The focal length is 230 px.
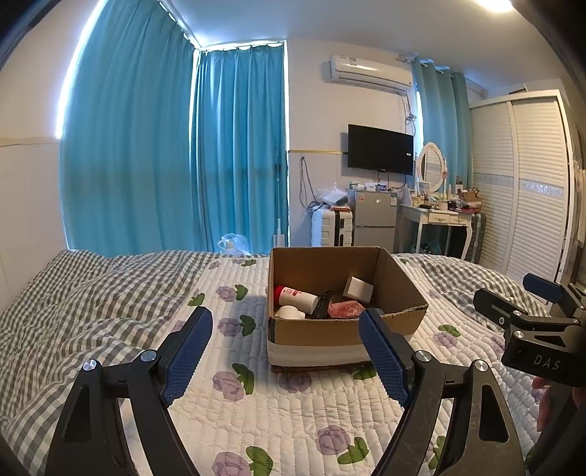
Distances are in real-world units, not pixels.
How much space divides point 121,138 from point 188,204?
1078 millimetres

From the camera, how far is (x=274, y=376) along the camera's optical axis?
0.285m

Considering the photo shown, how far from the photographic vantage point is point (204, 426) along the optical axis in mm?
178

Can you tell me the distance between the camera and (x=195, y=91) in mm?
1733

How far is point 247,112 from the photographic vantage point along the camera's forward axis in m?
1.909

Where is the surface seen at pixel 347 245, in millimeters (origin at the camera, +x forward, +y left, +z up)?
(1828, -523, 42)

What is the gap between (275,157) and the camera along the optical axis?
2.086 metres

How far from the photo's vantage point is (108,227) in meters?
0.927

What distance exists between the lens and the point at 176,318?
12.90 inches

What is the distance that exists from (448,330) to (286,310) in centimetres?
30.6

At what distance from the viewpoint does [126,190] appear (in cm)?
103.2

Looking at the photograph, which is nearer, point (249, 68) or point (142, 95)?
point (142, 95)

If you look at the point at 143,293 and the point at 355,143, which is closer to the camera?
the point at 143,293

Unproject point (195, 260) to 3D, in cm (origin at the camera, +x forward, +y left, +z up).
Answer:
(55.2, 22.9, -2.6)

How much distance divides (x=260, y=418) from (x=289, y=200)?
2056mm

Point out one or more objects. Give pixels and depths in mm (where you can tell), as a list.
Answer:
- open cardboard box (344, 331): 249 mm
- small fridge (375, 219): 1789 mm
- red packet (346, 309): 377 mm
- white block (358, 287): 416 mm
- white suitcase (332, 227): 1778 mm
- grey checked blanket (73, 293)

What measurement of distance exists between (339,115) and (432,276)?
6.428ft

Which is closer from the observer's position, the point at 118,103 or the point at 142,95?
the point at 118,103
